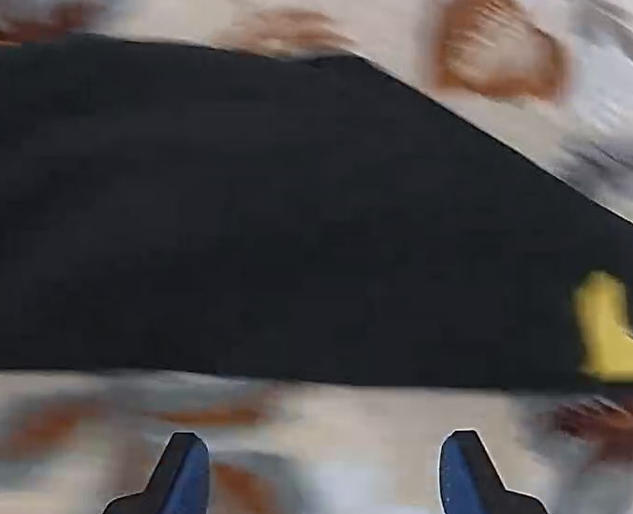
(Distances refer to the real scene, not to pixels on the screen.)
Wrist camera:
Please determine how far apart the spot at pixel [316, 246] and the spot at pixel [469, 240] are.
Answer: Approximately 8.7 cm.
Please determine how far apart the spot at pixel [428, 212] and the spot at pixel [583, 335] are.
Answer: Approximately 12.5 cm.
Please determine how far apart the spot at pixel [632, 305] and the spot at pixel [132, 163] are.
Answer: Approximately 30.8 cm.
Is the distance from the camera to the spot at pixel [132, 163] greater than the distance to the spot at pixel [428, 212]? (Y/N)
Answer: N.
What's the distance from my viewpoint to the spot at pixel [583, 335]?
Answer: Approximately 30.8 cm.
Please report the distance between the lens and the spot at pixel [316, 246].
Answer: Approximately 24.5 cm.
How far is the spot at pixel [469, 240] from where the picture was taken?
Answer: Approximately 28.6 cm.
